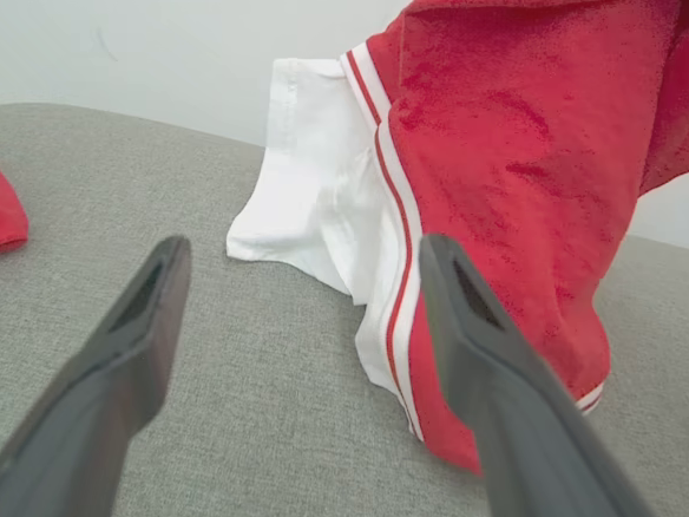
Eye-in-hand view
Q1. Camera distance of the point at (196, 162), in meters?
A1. 0.423 m

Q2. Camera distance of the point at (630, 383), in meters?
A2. 0.328 m

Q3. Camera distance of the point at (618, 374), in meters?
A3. 0.332 m

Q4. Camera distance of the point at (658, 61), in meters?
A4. 0.232 m

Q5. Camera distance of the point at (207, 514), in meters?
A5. 0.215 m

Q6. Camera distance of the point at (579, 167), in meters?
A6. 0.238 m

